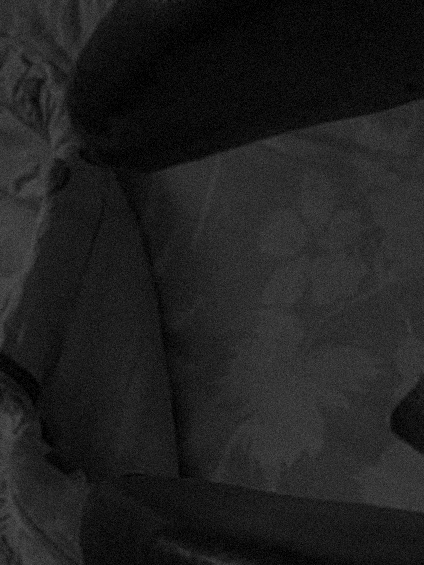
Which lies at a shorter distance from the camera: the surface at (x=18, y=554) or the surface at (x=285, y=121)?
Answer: The surface at (x=285, y=121) is nearer.
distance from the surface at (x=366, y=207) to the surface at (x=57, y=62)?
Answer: Looks like 297 millimetres.
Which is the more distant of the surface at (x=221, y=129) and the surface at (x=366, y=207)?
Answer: The farther one is the surface at (x=366, y=207).
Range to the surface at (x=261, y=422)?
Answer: The depth is 485 millimetres.
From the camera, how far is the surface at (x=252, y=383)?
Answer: 493 millimetres.
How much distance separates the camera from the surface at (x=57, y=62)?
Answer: I'd say 650 millimetres.
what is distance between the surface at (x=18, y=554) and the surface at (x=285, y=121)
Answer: 497 millimetres
